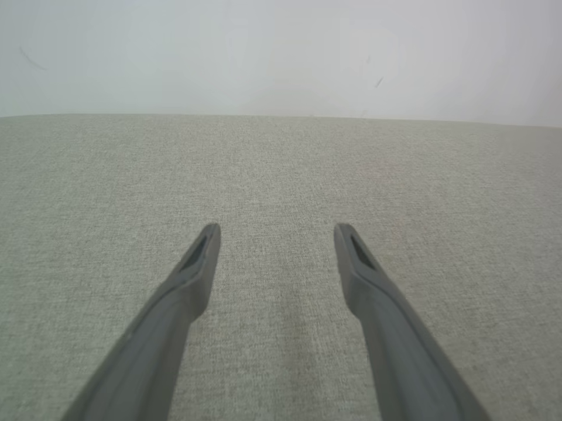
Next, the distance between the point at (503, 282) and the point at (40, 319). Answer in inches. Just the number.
10.0
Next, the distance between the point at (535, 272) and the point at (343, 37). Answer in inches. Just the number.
16.6
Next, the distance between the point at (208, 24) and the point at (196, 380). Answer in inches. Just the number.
17.8
